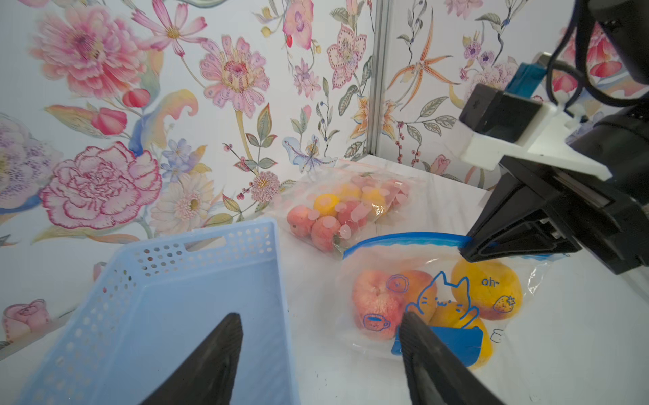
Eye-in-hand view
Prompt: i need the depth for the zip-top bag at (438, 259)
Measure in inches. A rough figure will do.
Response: roughly 8 in

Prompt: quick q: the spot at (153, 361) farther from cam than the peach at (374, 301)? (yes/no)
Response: yes

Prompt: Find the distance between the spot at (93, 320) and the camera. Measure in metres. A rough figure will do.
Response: roughly 0.29 m

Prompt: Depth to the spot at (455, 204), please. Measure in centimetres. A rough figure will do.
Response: roughly 57 cm

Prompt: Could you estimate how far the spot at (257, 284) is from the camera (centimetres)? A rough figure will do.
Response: roughly 39 cm

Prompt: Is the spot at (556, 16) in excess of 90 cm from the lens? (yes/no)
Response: no

